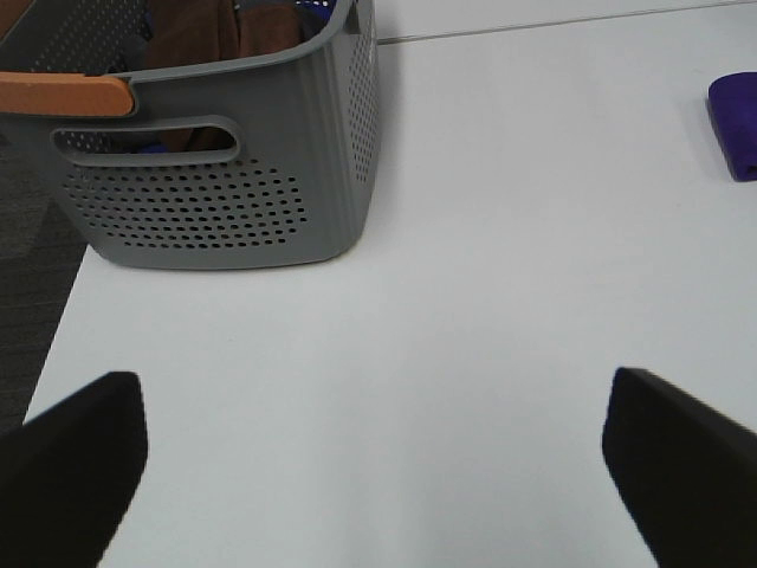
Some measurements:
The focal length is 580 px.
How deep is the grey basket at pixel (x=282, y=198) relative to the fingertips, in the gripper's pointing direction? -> 0.28 meters
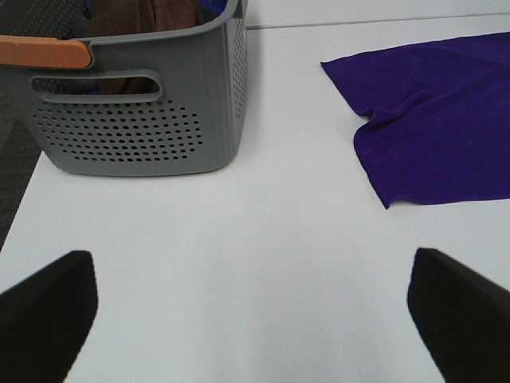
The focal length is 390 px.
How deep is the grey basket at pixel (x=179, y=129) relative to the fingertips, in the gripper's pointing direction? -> 0.28 meters
